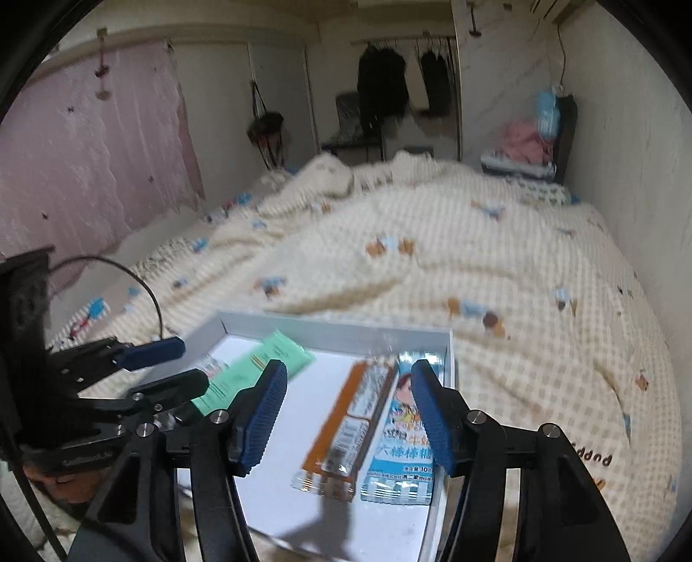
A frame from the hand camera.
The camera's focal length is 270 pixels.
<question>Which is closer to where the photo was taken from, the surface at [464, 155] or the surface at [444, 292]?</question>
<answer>the surface at [444, 292]</answer>
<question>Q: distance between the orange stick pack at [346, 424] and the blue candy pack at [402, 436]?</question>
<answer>around 4 cm</answer>
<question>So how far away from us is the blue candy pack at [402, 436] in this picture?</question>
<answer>around 15 cm</answer>
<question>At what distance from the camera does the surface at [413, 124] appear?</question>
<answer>around 204 cm</answer>
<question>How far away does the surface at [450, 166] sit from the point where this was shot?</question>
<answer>around 87 cm</answer>
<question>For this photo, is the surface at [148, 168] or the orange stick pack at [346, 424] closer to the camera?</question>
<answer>the orange stick pack at [346, 424]</answer>
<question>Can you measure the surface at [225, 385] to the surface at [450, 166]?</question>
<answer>around 100 cm</answer>
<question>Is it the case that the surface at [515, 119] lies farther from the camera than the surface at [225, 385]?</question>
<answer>yes</answer>
